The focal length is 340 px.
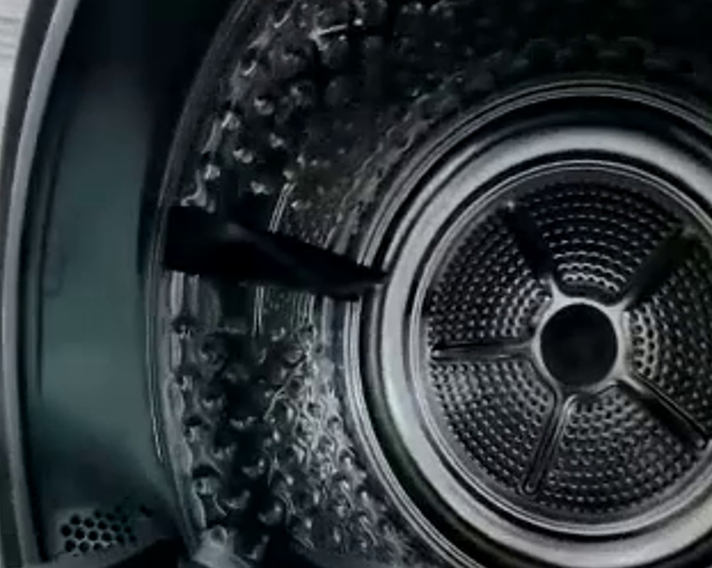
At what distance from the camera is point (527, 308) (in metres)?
0.422

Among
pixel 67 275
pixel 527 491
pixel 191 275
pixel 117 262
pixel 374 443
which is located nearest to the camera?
pixel 67 275

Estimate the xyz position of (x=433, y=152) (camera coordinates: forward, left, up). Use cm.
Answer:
(46.0, -10.0, 16.3)

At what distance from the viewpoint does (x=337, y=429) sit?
0.442 metres

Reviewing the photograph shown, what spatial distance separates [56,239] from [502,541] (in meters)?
0.503

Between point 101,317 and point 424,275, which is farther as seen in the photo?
point 424,275

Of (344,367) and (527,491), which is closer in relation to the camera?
(527,491)

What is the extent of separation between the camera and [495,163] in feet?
1.462

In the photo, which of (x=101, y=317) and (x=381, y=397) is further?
(x=381, y=397)

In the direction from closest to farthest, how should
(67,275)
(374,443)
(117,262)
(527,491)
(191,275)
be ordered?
(67,275), (117,262), (191,275), (527,491), (374,443)

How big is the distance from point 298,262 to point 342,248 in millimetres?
173

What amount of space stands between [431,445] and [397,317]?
174 mm

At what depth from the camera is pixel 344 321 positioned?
0.501 m

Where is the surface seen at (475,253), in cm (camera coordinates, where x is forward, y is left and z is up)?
(46.7, -14.9, 4.1)

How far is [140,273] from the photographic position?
172mm

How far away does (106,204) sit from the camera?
0.148 meters

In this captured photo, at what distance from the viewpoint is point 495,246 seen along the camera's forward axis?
0.454m

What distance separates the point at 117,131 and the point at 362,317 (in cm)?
38.8

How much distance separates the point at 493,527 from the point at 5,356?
0.497 meters

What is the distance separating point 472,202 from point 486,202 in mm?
17

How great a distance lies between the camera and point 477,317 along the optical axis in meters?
0.452

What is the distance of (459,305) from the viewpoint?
467 millimetres

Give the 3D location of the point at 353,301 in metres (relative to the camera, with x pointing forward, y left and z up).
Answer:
(0.500, 0.003, -0.023)
